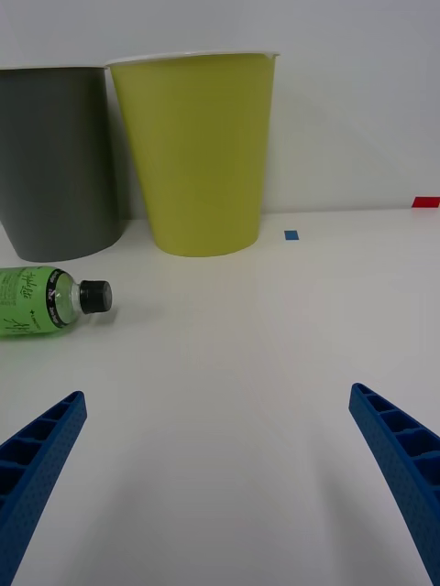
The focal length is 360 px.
### Distance of the surface at column 176, row 263 from the lens? In cm, please. Roughly is fine. Say it as you would aloud.
Forty-seven centimetres

### Which of the surface at column 108, row 232 and the surface at column 351, row 334 is at the front, depth-wise?
The surface at column 351, row 334

### Depth to the surface at column 159, row 570, please. In cm, please. Roughly is fine. Say it as you would aloud.
Seventeen centimetres

### Quick one: the surface at column 164, row 507 or the surface at column 368, row 146, which is farther out from the camera?
The surface at column 368, row 146

### distance from camera to the surface at column 81, row 572? In cm, please. Roughly is fine. Say it as you would aloud.
Eighteen centimetres

### Based on this photo, what's the distance between the surface at column 176, row 263 and the surface at column 351, row 334? In cm, please. Roughly is fine. Say it as you would aloud.
Twenty-four centimetres

